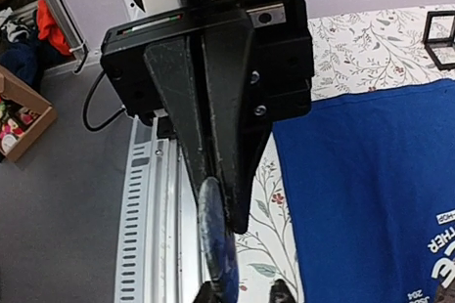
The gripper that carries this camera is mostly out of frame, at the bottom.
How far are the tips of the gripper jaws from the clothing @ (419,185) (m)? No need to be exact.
0.37
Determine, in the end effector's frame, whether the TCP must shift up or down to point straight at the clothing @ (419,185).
down
